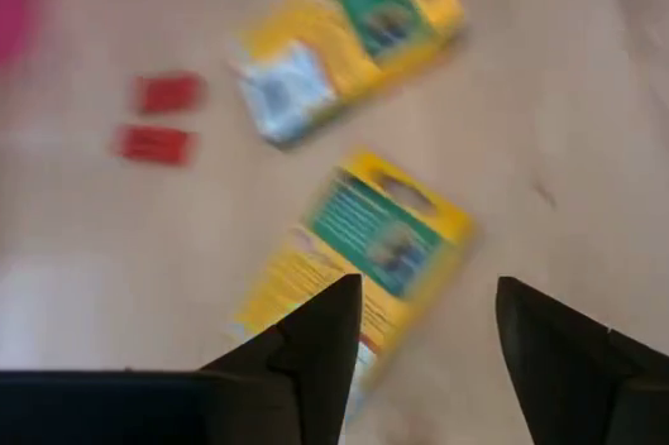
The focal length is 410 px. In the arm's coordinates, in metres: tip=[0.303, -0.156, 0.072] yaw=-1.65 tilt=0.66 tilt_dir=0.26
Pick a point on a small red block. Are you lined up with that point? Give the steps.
Small red block: pixel (151, 143)
Spot straight below the gripper: (457, 309)
Offset right in the image ~ -0.181 m
Offset up in the image ~ 0.102 m
Image right, in the arm's axes = (cos(yaw), sin(yaw)) = (cos(-1.65), sin(-1.65)) = (-0.079, -0.997)
Image up, in the arm's axes = (-sin(yaw), cos(yaw)) = (0.997, -0.079)
Move = offset right * image right + offset up * image up = -0.181 * (-0.079, -0.997) + 0.102 * (0.997, -0.079) = (0.116, 0.172) m
New position = tip + move = (0.303, -0.156) + (0.116, 0.172) = (0.419, 0.016) m
Distance to move = sqrt(0.116**2 + 0.172**2) = 0.207 m
Lined up (within 0.02 m)? 0.207 >= 0.02, so no
